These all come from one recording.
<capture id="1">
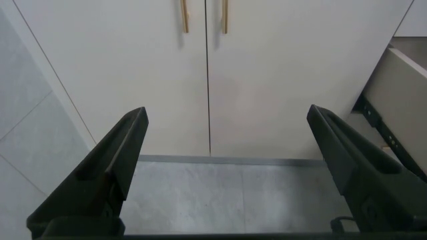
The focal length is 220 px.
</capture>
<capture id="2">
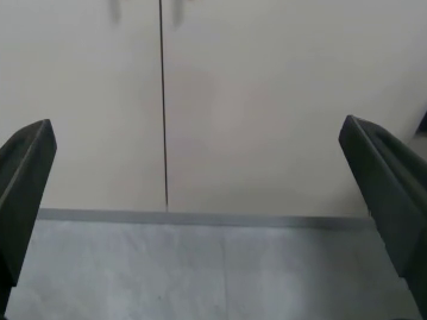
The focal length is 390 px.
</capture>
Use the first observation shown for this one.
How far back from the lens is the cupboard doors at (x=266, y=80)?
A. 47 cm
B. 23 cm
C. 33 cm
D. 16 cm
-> A
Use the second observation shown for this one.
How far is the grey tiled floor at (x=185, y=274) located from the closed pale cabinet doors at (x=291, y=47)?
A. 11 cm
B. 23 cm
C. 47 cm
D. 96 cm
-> C
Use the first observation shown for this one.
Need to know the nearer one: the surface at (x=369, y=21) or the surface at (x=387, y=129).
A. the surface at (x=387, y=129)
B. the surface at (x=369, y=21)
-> B
